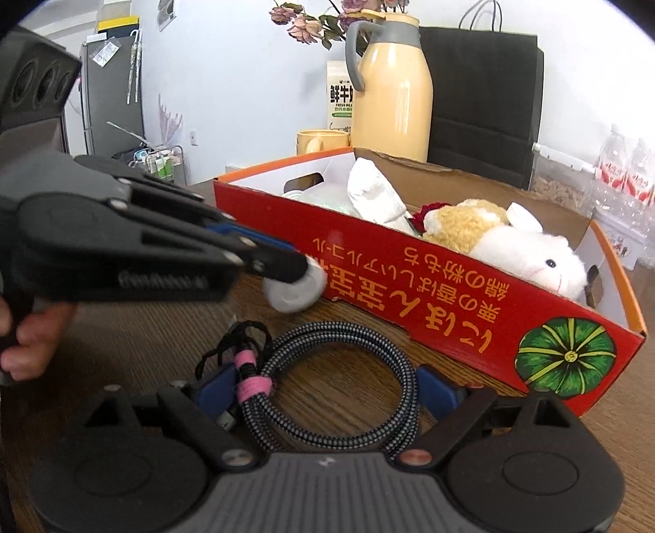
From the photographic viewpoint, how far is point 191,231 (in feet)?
0.37

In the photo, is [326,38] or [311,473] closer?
[311,473]

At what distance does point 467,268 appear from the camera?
140 millimetres

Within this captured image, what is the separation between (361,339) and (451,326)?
53 millimetres

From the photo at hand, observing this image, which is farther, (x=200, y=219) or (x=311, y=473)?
(x=200, y=219)

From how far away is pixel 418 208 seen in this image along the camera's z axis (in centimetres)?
37.2

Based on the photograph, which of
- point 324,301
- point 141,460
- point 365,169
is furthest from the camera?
point 365,169

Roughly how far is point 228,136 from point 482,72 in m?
1.12

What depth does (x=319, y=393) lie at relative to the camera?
0.519ft

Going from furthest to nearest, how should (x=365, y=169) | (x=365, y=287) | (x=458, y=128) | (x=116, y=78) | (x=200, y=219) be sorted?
(x=116, y=78)
(x=458, y=128)
(x=365, y=169)
(x=365, y=287)
(x=200, y=219)

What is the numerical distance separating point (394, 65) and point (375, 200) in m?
0.30

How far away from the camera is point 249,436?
12.4 centimetres

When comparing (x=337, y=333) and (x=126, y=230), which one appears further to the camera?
(x=337, y=333)

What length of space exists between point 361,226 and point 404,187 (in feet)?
0.79

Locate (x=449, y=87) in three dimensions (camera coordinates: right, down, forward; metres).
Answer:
(0.226, -0.389, 0.436)

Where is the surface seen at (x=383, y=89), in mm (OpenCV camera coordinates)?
(86, -320, 388)

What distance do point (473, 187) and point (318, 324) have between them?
10.62 inches

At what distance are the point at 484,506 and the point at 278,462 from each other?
40 millimetres

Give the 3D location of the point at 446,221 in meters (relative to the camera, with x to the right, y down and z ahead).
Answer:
(0.077, -0.049, 0.186)

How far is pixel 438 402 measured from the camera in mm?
110

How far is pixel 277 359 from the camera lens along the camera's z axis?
15.0 cm

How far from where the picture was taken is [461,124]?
45.4 centimetres

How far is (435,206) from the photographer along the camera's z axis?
0.897 ft
